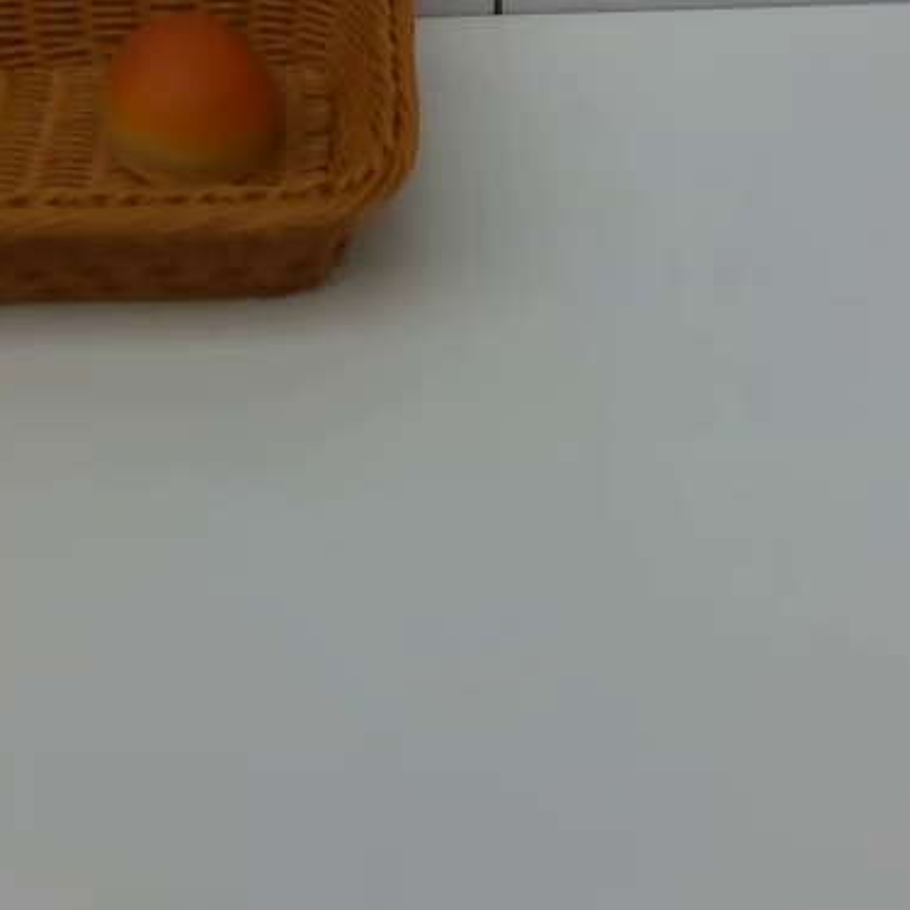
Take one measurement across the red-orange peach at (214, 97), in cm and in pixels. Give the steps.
True size ≈ 6.7 cm
Edges: (103, 97), (280, 97)
Apparent size = 280 - 103 = 177 px
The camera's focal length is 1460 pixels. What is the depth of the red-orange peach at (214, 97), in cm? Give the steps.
Distance from the camera = focal length * true size / apparent size = 1460 * 6.7 / 177 = 55.3 cm
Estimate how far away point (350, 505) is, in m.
0.47
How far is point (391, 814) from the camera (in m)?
0.40
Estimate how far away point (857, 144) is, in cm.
59.8
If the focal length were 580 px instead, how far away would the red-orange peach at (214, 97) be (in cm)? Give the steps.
Distance from the camera = focal length * true size / apparent size = 580 * 6.7 / 177 = 22.0 cm
